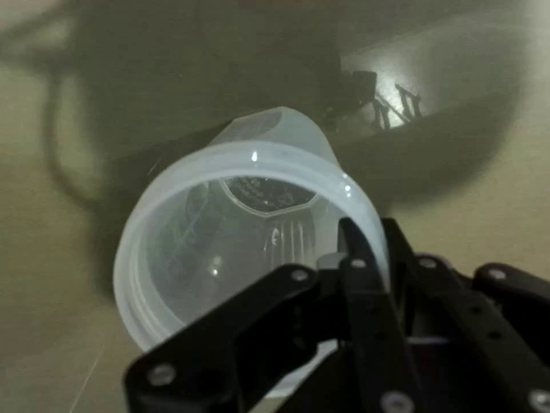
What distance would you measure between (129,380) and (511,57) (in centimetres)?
24.4

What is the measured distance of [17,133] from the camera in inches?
9.78

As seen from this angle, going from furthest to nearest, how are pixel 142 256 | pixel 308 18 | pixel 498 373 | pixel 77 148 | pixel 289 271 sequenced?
1. pixel 77 148
2. pixel 308 18
3. pixel 142 256
4. pixel 289 271
5. pixel 498 373

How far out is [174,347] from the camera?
0.093 metres

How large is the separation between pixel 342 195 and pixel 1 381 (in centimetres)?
33.1

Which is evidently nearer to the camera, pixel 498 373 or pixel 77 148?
pixel 498 373

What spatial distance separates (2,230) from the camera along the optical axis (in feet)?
0.906

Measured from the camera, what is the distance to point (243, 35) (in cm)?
22.4

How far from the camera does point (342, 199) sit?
0.146 m

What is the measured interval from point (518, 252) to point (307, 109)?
0.584 ft

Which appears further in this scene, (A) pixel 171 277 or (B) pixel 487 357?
(A) pixel 171 277

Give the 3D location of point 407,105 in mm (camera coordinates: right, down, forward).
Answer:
(77, -58, 239)

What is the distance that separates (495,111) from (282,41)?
13.0 cm

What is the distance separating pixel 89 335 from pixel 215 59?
21.9 centimetres

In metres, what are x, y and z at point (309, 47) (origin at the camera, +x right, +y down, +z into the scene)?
(0.019, -0.086, 0.226)

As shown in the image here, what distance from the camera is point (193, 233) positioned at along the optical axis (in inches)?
8.33

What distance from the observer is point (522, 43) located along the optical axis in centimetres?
22.4

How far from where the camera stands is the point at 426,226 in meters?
0.274

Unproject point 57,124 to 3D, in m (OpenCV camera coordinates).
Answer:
(-0.123, -0.046, 0.246)

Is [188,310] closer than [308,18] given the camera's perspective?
Yes

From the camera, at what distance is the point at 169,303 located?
183mm

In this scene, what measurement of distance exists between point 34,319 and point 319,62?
263 millimetres

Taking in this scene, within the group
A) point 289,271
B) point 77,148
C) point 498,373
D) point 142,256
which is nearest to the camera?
point 498,373
